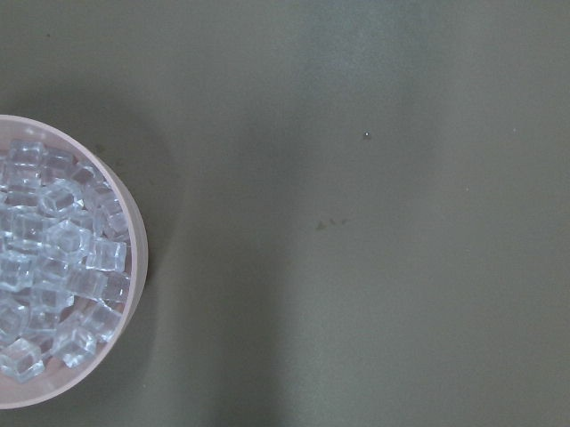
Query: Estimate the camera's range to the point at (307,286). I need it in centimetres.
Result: About 36 cm.
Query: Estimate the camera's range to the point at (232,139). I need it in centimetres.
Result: About 37 cm.
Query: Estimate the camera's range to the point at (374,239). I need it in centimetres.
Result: About 36 cm.
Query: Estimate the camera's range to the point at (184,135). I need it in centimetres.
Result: About 37 cm.
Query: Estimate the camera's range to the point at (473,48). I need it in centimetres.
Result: About 36 cm.
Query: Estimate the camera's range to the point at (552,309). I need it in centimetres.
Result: About 35 cm.
